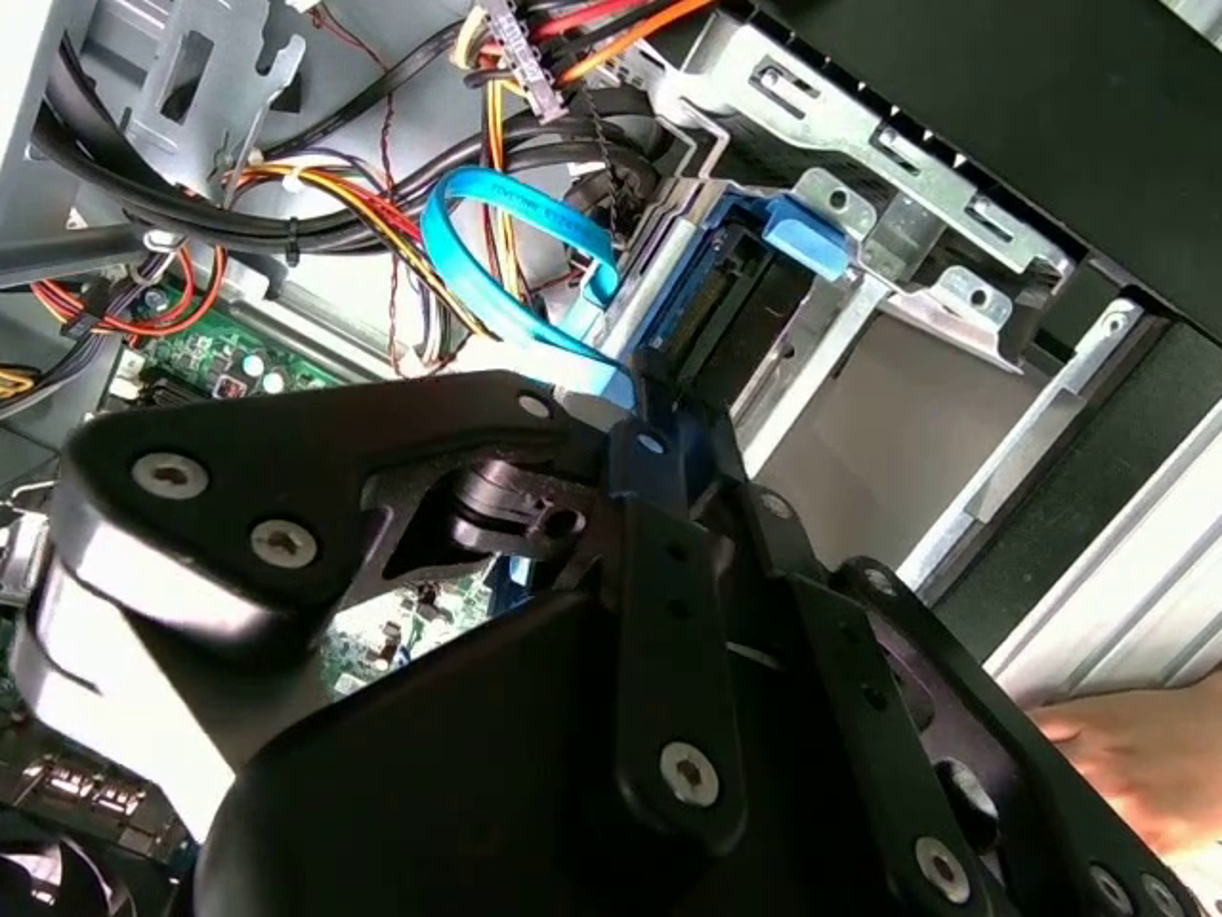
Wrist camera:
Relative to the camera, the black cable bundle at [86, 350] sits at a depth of 11 in.
